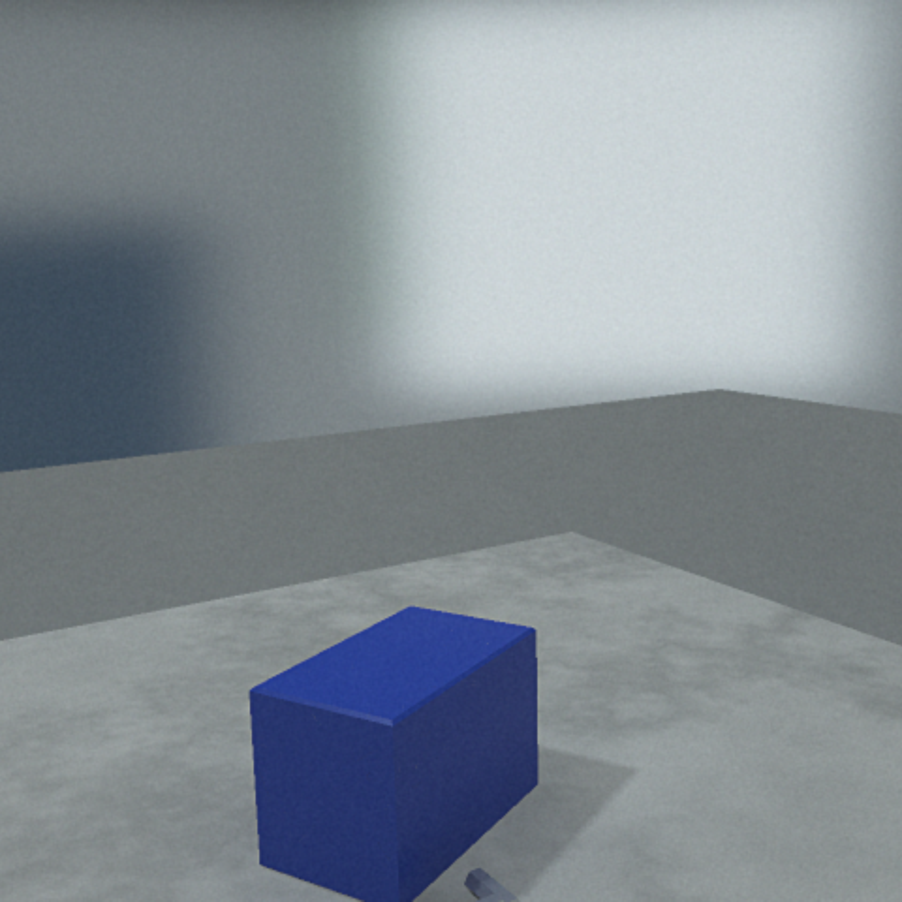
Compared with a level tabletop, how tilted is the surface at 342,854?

90 degrees.

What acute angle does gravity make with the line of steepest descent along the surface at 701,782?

90 degrees.

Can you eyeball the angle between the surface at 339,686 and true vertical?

90 degrees.

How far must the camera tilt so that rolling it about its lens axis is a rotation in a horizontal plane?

79 degrees.

